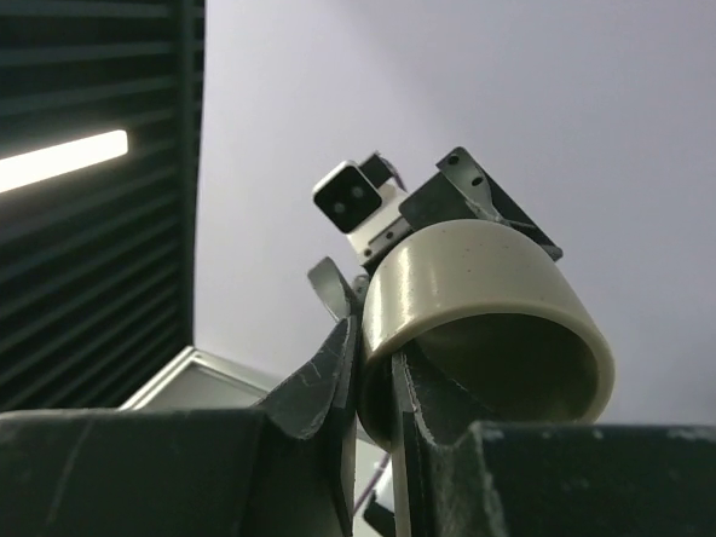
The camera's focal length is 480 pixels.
**What is the depth value of the spot at pixel (588, 211) (inches)? Round it. Don't use digits.**
Twenty-five inches

**How far from the camera would you say the spot at pixel (445, 27) is (inches)? Round it. Don't use digits.**
Twenty-three inches

**depth of the spot at pixel (215, 267)
[inches] Round it. Don't use digits.**
Thirty-six inches

**Distance, the spot at pixel (250, 294) to the spot at pixel (215, 267) (inches)? Round it. Don't use digits.**
Three inches

